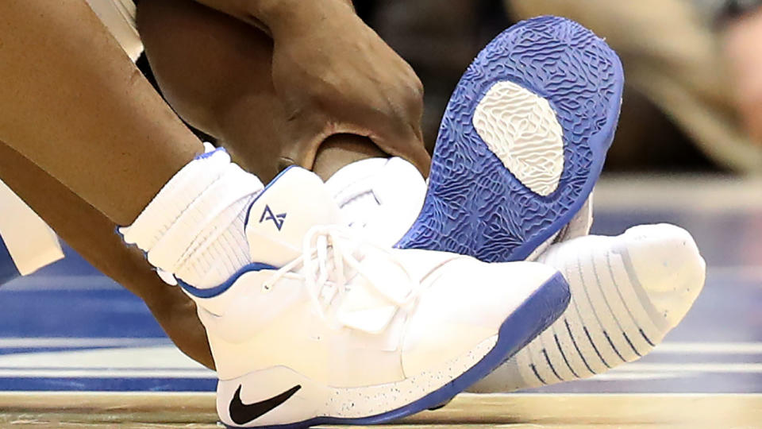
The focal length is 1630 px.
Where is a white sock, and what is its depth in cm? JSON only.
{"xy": [198, 221], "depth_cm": 118.2}
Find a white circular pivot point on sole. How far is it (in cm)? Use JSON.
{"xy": [522, 135], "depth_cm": 130.4}
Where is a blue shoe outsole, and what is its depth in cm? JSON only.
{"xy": [478, 171], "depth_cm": 130.9}
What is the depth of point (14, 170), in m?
1.446
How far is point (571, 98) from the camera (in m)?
1.310
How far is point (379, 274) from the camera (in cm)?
119.2
